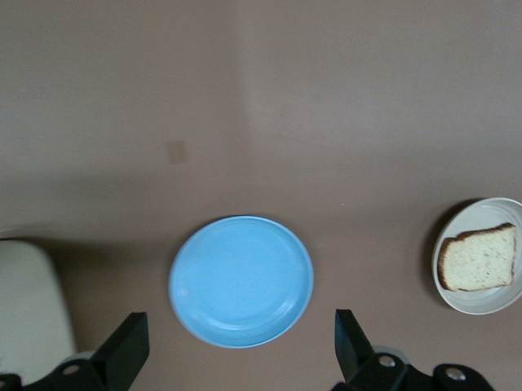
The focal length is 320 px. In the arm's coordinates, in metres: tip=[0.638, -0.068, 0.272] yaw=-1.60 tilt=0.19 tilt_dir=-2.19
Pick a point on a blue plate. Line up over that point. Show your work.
Blue plate: pixel (241, 281)
Going straight down, the gripper lands at: (222, 205)
Offset right in the image ≈ 0.021 m
Offset up in the image ≈ -0.113 m
Image right, in the arm's axes = (cos(yaw), sin(yaw)) = (cos(-1.60), sin(-1.60)) = (-0.029, -1.000)
Image up, in the arm's axes = (-sin(yaw), cos(yaw)) = (1.000, -0.029)
Move = offset right × image right + offset up × image up = 0.021 × (-0.029, -1.000) + (-0.113) × (1.000, -0.029) = (-0.114, -0.018) m
Goal = tip + move = (0.638, -0.068) + (-0.114, -0.018) = (0.524, -0.086) m
Length of the move = √((-0.114)² + (-0.018)²) = 0.115 m
Lined up before moving (within 0.02 m)? 0.115 ≥ 0.02, so no
